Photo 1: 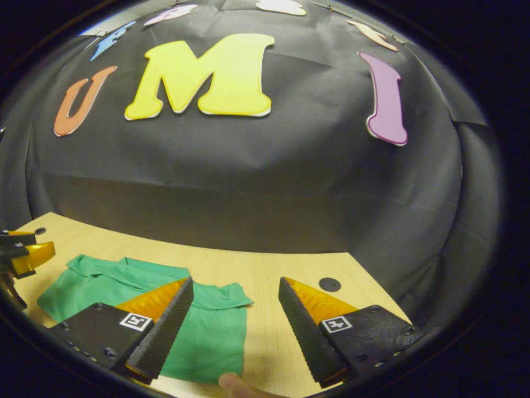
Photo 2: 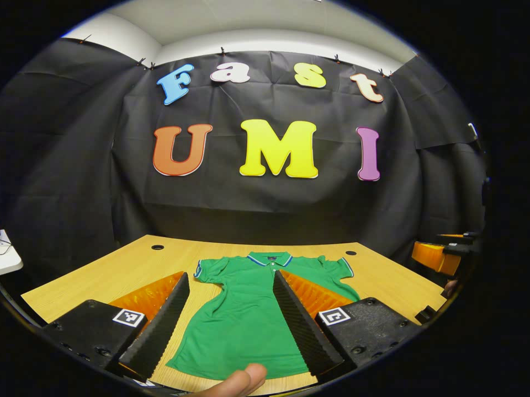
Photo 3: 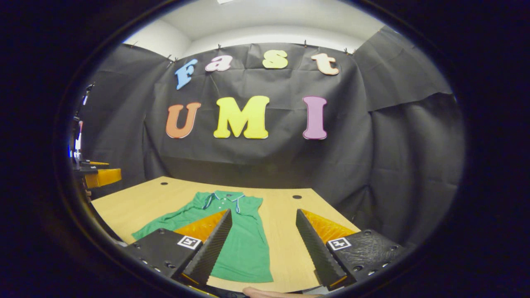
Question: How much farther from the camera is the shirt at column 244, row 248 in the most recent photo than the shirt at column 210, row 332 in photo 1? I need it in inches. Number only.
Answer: 4.4

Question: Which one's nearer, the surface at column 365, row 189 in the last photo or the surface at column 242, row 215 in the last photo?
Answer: surface at column 242, row 215 in the last photo

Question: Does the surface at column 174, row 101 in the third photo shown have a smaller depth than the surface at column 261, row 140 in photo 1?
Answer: no

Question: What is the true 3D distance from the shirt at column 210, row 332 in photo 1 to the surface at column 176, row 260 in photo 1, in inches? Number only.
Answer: 8.5

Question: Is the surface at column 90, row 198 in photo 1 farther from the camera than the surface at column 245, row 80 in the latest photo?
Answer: no

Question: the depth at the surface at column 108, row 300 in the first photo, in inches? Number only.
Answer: 6.0

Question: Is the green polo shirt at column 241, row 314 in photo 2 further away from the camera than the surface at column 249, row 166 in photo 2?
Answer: no

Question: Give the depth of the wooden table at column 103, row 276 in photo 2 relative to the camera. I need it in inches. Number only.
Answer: 11.1

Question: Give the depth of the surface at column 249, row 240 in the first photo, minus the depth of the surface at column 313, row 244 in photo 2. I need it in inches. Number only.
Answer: -14.9

